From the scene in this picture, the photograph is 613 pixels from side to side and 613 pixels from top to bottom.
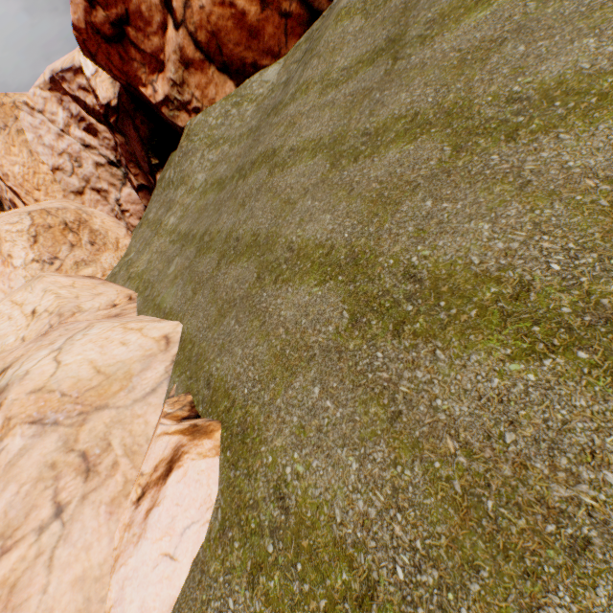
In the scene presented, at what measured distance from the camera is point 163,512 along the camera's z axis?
435cm

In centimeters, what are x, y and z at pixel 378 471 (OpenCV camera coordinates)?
(72, 164, 304)

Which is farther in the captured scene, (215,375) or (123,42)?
(123,42)

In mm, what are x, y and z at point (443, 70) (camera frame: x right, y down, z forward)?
(2638, -4532, 5883)

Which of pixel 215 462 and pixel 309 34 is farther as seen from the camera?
pixel 309 34

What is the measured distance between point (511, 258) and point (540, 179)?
113cm

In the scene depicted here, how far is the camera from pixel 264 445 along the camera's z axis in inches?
160

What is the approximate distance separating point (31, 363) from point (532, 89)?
40.8 feet

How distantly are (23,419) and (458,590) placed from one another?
9.05m

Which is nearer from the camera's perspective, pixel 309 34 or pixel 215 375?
pixel 215 375

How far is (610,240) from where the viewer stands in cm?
284

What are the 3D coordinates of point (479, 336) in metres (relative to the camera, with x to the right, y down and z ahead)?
(1.72, 0.30, 3.05)

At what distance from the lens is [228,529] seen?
12.2 feet

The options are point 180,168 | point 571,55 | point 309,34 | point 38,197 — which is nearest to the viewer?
point 571,55

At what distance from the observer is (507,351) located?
2.83 meters

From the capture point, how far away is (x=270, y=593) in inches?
122

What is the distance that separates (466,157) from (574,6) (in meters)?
2.93

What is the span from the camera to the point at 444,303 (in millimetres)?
3457

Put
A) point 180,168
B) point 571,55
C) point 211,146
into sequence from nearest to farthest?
1. point 571,55
2. point 211,146
3. point 180,168

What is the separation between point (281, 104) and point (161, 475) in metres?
13.3

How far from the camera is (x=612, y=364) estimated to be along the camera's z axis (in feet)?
7.81

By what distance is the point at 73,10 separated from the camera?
20797 mm

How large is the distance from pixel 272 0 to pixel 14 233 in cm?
2156
